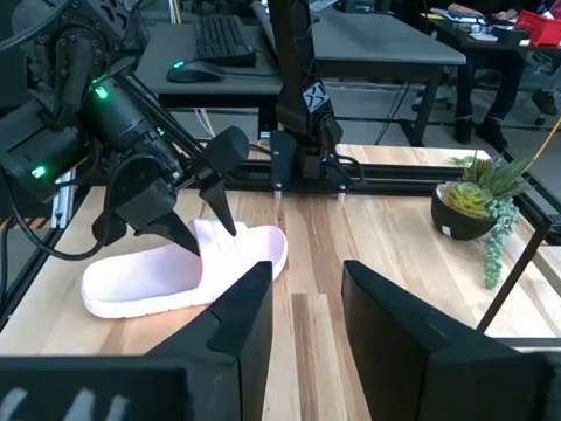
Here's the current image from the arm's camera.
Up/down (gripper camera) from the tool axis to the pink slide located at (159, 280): down
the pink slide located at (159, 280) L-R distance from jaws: left: 0.15 m
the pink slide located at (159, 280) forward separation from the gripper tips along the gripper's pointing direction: 0.30 m
